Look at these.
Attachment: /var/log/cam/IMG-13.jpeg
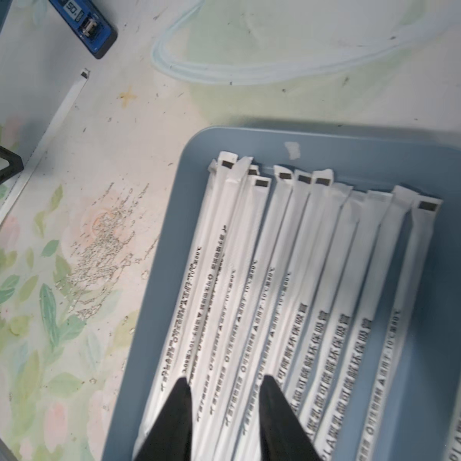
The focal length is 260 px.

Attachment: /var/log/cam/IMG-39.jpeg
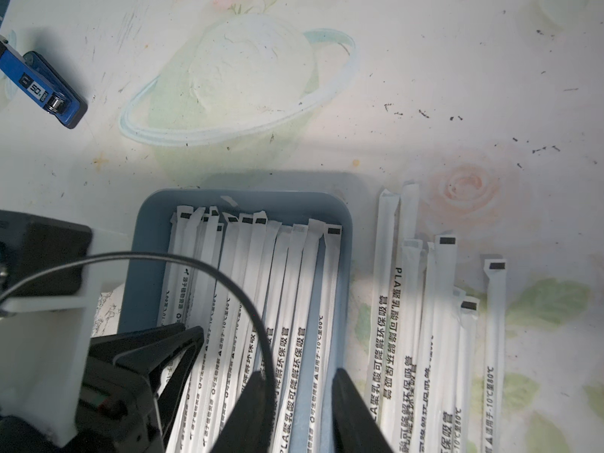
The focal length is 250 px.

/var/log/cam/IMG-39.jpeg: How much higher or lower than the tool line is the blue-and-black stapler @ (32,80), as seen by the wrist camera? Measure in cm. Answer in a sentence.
In the gripper's frame, the blue-and-black stapler @ (32,80) sits relative to its pointing line, up or down, at 10.4 cm up.
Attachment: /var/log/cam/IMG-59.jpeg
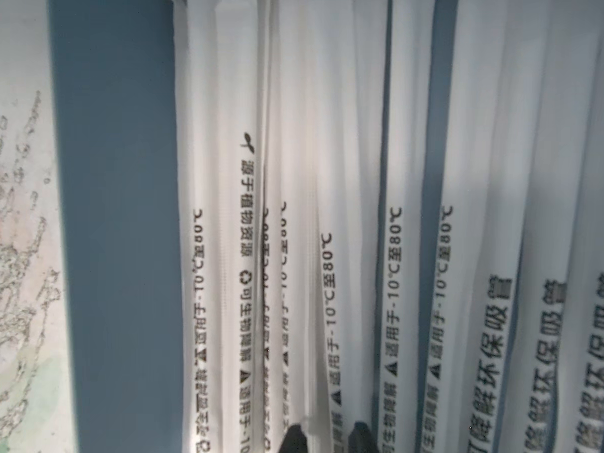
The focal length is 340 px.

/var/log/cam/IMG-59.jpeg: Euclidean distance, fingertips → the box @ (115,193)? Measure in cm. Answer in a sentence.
From the end effector fingertips to the box @ (115,193) it is 8.3 cm.
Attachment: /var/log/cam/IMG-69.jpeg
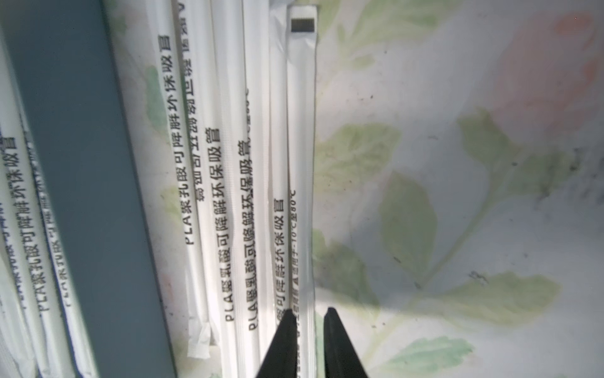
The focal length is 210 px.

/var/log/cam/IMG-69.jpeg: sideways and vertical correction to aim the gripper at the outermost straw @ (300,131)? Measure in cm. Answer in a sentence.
Before approaching the outermost straw @ (300,131), the arm must first move 0.2 cm left and 6.8 cm up.
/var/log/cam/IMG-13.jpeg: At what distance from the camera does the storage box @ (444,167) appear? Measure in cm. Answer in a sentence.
The distance from the camera to the storage box @ (444,167) is 15.9 cm.
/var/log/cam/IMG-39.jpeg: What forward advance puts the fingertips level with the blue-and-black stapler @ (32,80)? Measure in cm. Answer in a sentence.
The remaining forward travel before the fingers are even with the blue-and-black stapler @ (32,80) is 27.6 cm.
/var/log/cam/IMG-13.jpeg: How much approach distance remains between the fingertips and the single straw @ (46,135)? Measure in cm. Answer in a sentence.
Along the gripper's pointing direction, the single straw @ (46,135) lies ahead of the fingertips by 28.1 cm.
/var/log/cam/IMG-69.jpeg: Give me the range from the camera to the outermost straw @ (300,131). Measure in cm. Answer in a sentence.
The z-distance from the camera to the outermost straw @ (300,131) is 9.7 cm.
